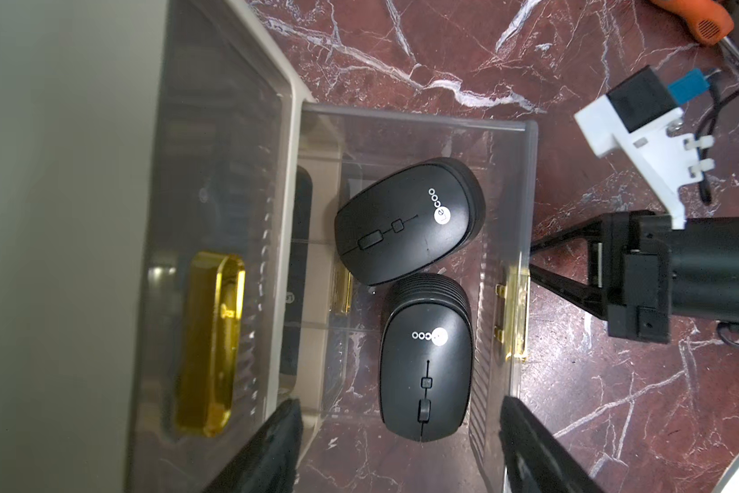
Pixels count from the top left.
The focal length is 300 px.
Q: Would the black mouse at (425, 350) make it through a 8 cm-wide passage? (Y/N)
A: Y.
